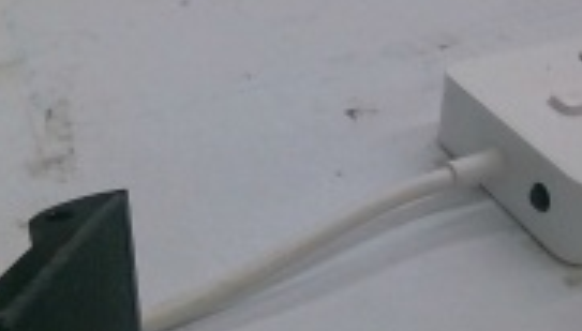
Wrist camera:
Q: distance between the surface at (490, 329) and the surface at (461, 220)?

about 0.049 metres

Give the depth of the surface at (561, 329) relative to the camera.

about 0.187 metres

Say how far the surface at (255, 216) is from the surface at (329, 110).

about 0.074 metres

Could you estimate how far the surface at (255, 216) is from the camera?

about 0.238 metres

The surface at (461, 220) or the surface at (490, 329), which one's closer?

the surface at (490, 329)

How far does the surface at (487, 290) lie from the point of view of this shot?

about 0.202 metres

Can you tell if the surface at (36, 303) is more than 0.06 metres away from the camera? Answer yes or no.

yes

